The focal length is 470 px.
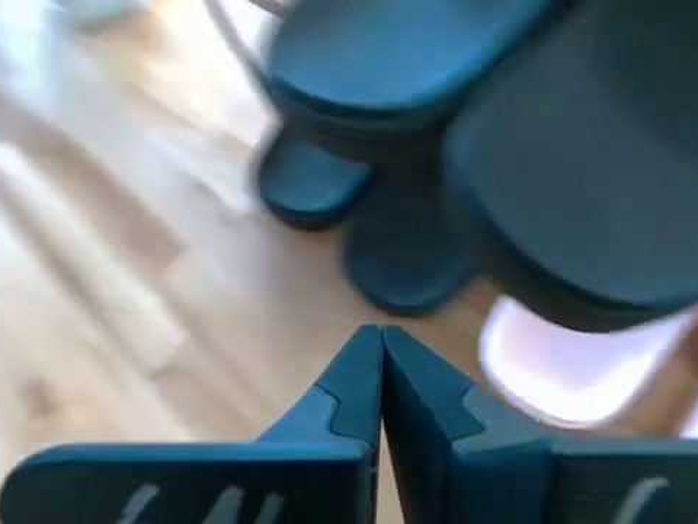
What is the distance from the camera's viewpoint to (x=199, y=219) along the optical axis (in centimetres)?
34.9

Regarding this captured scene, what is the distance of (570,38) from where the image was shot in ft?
0.442

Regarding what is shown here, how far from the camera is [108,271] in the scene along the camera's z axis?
13.81 inches

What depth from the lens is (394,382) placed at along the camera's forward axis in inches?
3.34

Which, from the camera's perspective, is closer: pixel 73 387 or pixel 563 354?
pixel 563 354

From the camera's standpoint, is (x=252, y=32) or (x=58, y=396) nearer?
(x=58, y=396)

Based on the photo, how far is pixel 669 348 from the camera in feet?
0.850

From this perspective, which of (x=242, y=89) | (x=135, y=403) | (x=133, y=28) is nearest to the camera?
(x=135, y=403)

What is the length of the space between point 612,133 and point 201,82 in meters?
0.351

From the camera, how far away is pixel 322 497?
0.036 meters

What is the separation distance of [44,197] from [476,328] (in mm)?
360

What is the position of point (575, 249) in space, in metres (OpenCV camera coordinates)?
(0.053, -0.003, 0.111)

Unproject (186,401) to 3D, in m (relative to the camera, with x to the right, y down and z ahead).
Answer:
(-0.106, 0.090, 0.305)

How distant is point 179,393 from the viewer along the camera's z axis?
0.307 metres

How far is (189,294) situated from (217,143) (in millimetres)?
122

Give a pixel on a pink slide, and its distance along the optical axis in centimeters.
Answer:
(578, 364), 26.6 centimeters

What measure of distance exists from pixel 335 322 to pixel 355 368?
22.3cm

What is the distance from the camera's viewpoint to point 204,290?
32.9 cm
